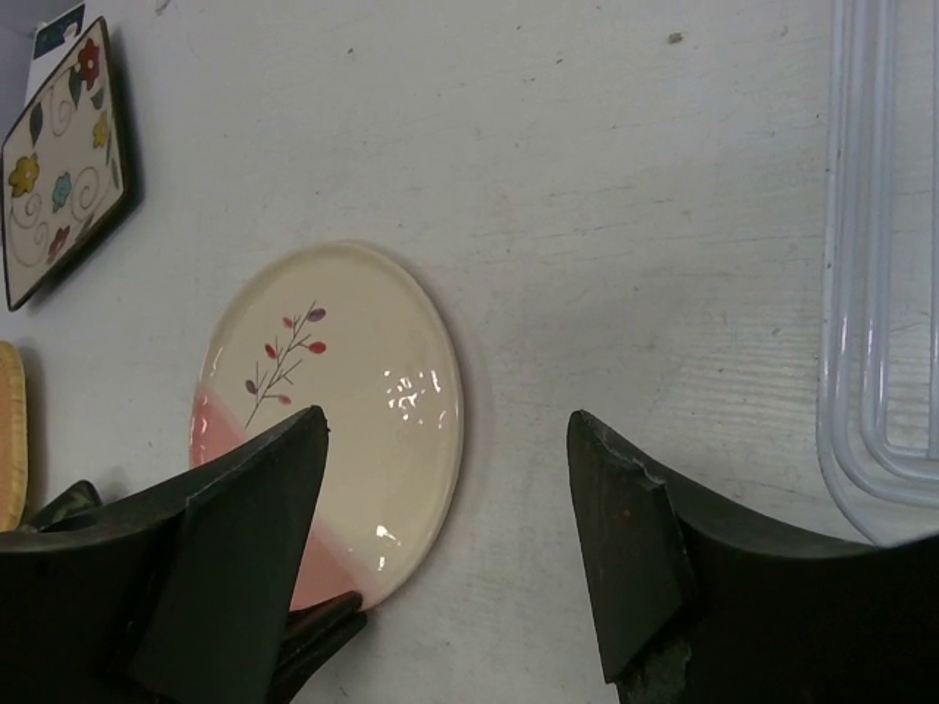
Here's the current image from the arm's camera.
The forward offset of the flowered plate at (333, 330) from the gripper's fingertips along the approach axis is 14.6 centimeters.
